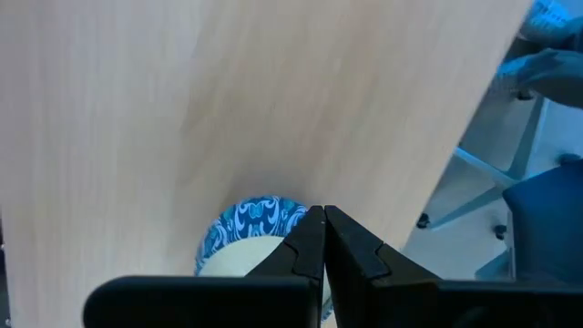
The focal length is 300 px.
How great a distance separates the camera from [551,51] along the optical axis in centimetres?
93.1

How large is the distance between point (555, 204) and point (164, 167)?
2.857 feet

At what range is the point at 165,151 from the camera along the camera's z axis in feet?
0.423

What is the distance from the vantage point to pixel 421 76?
4.70 inches

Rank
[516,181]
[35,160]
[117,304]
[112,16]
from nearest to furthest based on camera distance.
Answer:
[117,304]
[112,16]
[35,160]
[516,181]

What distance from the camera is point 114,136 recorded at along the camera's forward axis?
125 millimetres

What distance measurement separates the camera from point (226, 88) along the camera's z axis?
4.70 inches

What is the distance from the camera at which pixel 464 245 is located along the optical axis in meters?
1.337

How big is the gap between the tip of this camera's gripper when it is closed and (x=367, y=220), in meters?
0.046

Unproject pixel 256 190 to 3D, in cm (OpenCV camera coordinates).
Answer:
(-1.8, 1.1, 13.8)

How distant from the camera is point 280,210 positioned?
0.118 m

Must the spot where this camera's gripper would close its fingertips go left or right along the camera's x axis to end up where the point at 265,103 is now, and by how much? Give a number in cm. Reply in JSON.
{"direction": "left", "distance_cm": 2.2}

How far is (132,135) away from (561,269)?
3.296ft

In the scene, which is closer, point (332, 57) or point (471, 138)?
point (332, 57)

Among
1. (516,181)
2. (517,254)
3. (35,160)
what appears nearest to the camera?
(35,160)

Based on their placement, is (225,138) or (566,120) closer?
(225,138)

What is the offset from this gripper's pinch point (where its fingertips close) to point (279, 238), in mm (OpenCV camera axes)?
(-16, 7, 1)

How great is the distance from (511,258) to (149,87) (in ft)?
3.114

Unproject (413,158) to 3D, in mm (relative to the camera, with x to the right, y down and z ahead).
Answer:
(54, -4, 134)

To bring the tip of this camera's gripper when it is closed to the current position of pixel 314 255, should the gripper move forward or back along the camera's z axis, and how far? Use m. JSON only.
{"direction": "back", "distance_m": 0.042}

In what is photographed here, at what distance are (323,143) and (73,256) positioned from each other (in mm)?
139

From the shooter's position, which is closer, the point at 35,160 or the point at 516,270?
the point at 35,160

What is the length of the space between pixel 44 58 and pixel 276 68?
0.293 feet

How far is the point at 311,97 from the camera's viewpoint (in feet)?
0.399

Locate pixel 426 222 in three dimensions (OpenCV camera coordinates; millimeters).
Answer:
(575, 242, 1275)

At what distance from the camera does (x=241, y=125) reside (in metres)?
0.125

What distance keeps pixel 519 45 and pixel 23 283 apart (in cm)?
135.8
